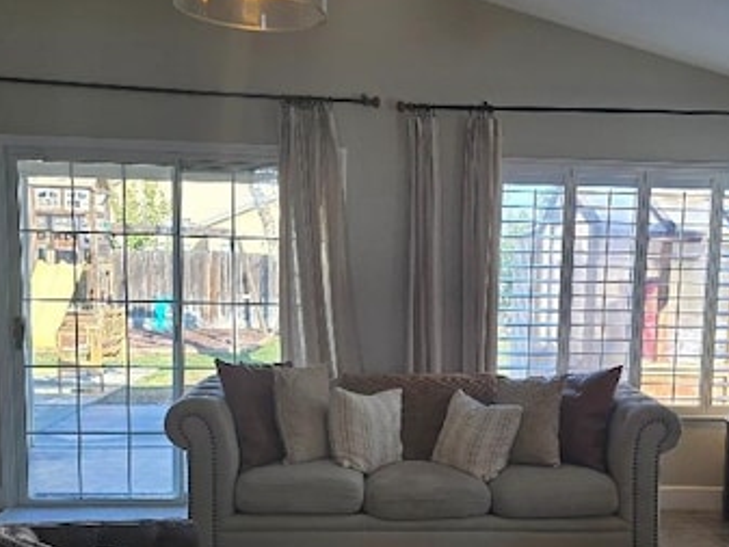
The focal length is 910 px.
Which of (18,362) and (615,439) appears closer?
(615,439)

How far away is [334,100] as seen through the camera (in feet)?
17.1

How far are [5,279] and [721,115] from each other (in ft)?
13.8

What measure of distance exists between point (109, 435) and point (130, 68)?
2079 millimetres

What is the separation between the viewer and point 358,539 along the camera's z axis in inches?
162

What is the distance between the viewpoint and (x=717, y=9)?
173 inches

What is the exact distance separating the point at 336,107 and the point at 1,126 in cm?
182

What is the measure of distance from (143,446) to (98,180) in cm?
154

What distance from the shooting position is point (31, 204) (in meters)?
5.29

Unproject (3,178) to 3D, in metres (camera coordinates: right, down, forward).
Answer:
(-1.98, -0.51, 5.24)

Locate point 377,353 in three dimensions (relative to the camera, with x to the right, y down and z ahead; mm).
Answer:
(79, 471, 5281)

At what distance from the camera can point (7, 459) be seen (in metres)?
5.29

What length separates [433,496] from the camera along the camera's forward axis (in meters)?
4.09

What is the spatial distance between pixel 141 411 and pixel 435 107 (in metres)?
2.45

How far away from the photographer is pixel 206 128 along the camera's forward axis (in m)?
5.27

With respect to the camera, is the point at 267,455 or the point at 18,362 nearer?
the point at 267,455

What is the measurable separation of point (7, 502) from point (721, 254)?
14.5 feet

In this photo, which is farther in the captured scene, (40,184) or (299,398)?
(40,184)

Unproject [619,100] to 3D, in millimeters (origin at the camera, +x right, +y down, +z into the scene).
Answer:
(1493, -1003, 5318)

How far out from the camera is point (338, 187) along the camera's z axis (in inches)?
203

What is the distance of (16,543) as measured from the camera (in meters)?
2.22
